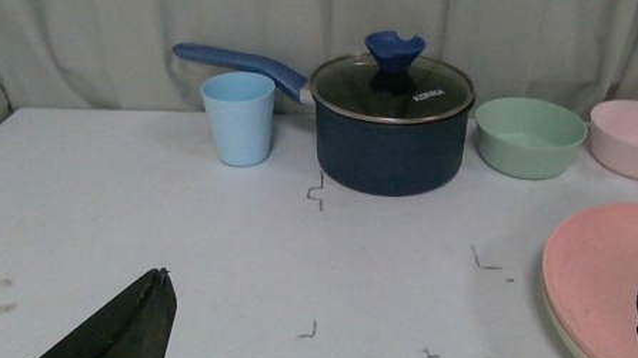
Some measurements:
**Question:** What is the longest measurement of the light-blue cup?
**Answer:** 0.104m

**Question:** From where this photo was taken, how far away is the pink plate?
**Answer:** 0.480m

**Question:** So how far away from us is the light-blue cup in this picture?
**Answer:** 0.630m

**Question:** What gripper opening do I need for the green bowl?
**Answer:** 0.112m

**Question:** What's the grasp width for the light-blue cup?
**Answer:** 0.065m

